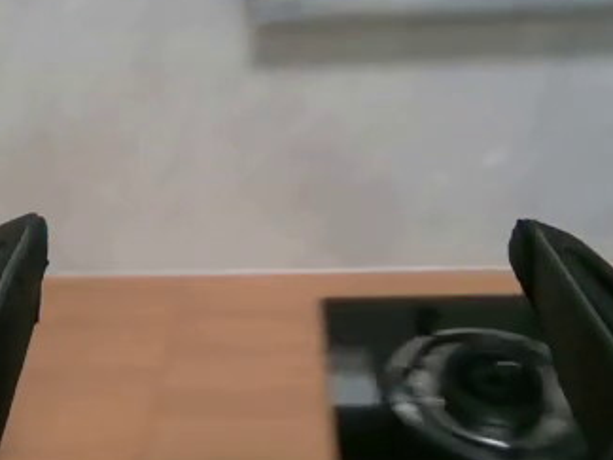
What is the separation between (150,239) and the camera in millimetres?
861

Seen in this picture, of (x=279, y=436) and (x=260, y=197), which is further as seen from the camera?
(x=260, y=197)

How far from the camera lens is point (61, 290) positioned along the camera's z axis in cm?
84.5

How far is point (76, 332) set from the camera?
2.489 ft

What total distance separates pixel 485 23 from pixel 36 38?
1.756 feet

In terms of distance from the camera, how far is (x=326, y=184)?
84.1cm

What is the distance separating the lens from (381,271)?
35.83 inches

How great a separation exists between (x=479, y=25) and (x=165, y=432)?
58.1cm

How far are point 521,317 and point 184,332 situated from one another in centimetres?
42.1

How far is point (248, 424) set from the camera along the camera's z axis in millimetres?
626

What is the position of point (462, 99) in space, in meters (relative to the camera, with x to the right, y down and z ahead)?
(0.190, -0.161, 0.798)

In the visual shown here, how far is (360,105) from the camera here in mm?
791

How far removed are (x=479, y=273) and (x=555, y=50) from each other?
1.017 feet

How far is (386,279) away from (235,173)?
0.866 ft

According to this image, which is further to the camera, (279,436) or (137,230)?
(137,230)

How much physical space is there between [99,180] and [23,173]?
10.4 cm

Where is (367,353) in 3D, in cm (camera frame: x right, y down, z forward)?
(6.9, 14.5, 73.4)

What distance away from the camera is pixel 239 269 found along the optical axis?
2.944ft

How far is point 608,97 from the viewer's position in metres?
0.813

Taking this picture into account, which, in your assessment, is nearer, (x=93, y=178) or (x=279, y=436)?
(x=279, y=436)

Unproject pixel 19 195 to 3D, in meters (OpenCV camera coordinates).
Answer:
(-0.398, -0.048, 0.819)
